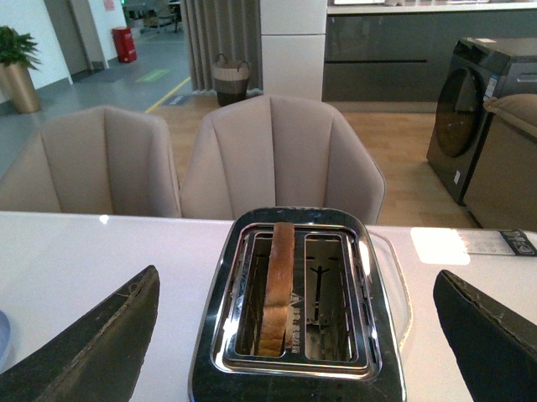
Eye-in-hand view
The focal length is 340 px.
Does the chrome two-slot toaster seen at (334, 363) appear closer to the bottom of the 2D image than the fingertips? yes
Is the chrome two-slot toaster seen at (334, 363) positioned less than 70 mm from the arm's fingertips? no
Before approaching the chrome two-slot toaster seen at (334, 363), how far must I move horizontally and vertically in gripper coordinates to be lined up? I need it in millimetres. right: 38 mm, down: 144 mm
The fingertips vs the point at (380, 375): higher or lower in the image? higher
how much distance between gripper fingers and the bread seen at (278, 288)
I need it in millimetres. 158 mm
